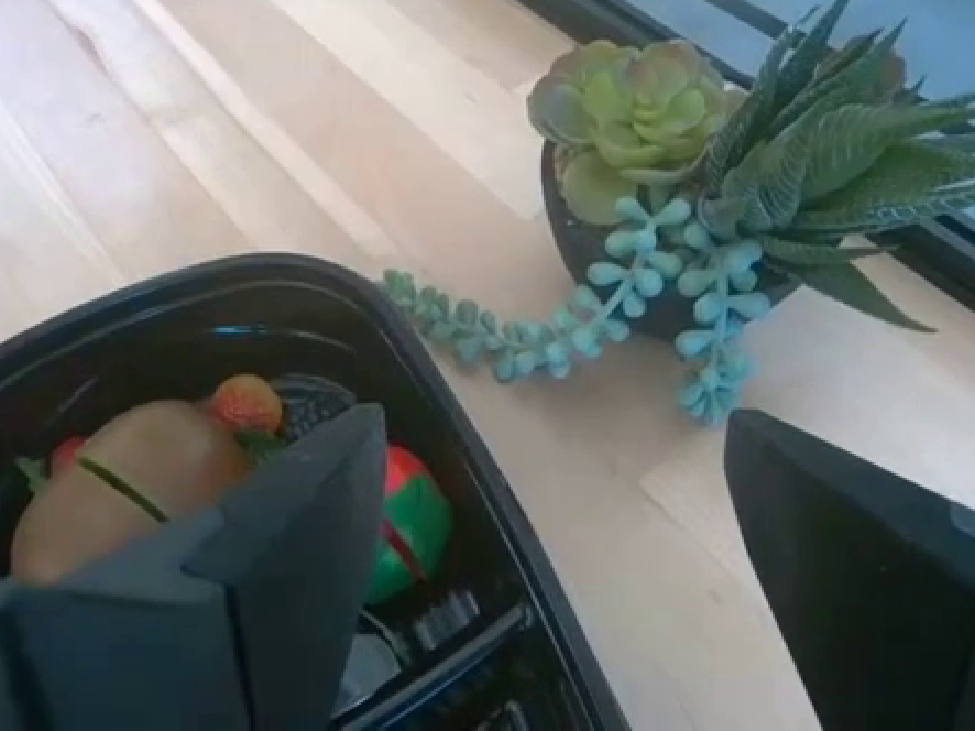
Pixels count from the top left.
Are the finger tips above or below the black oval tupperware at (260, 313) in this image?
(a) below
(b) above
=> a
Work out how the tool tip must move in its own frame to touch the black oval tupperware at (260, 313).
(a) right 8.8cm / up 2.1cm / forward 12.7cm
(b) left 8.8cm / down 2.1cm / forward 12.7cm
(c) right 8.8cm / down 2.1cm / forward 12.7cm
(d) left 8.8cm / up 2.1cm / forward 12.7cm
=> b
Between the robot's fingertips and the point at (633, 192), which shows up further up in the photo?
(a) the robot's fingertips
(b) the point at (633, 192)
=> b
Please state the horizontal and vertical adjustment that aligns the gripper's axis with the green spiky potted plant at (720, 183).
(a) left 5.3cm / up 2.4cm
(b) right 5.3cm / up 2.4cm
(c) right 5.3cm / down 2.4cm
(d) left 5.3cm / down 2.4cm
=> b
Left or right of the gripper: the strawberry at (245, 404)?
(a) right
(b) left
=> b
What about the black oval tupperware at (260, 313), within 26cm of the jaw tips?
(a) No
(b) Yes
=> b
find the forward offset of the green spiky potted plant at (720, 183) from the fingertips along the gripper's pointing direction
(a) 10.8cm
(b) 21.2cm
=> a
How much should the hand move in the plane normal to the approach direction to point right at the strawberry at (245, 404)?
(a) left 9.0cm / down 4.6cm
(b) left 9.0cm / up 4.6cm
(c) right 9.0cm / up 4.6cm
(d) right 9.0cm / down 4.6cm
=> a
